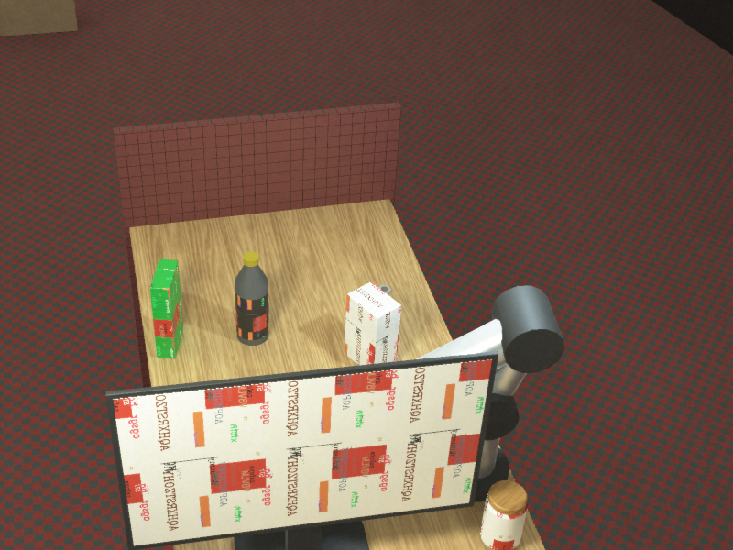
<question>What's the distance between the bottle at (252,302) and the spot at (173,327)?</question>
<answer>0.16 metres</answer>
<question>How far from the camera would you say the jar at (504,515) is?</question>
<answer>1.82 metres</answer>
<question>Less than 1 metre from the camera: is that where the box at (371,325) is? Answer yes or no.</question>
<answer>no</answer>
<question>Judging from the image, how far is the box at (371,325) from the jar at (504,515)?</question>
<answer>0.47 metres</answer>
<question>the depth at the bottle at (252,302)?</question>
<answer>2.17 metres</answer>
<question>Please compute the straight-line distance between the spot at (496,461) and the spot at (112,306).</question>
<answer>1.84 metres</answer>
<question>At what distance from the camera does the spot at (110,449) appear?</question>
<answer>3.05 metres</answer>
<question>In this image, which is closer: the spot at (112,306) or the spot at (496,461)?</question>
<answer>the spot at (496,461)</answer>
